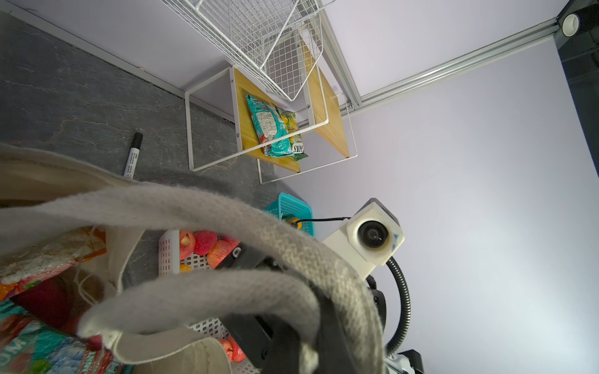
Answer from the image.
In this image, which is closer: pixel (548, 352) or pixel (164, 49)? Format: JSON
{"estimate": "pixel (164, 49)"}
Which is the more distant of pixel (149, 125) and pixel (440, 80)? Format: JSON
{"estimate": "pixel (440, 80)"}
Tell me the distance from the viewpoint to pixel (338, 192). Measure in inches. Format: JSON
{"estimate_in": 33.4}
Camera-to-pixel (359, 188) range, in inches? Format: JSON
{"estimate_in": 32.1}
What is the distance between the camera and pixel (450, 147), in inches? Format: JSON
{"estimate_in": 27.5}
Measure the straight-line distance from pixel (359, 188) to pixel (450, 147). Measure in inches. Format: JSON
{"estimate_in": 12.6}
